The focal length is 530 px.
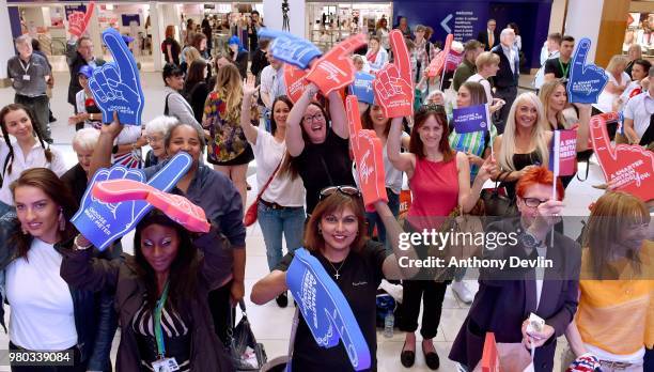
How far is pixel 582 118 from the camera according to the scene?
3605mm

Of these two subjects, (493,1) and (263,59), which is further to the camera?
(493,1)

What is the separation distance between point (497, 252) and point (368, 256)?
1.67ft

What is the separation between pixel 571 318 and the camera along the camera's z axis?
2.03m

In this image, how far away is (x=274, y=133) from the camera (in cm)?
363

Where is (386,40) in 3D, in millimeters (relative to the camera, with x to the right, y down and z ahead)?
(1331, -3273, 11789)

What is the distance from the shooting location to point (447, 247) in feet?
9.85

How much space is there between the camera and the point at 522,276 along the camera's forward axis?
2.01m

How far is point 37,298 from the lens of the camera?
1970 millimetres

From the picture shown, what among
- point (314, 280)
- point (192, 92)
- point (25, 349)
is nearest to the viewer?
point (314, 280)

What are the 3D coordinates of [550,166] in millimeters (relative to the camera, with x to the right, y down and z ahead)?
(1224, -108, 2873)

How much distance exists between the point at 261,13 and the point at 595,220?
1739cm

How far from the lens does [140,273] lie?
1933mm

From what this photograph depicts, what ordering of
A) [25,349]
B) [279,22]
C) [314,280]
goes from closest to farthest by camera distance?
[314,280] → [25,349] → [279,22]

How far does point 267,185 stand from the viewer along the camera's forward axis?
3455 mm

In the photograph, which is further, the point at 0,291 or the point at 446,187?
the point at 446,187

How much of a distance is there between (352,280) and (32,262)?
1.22 m

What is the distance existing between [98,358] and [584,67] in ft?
10.9

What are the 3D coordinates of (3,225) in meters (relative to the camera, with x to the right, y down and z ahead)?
(-1.24, 0.15, 2.02)

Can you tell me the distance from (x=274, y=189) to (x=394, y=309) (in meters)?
1.16

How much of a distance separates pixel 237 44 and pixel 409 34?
6226mm

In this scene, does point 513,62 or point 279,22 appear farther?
point 279,22

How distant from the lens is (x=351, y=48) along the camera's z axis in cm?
253
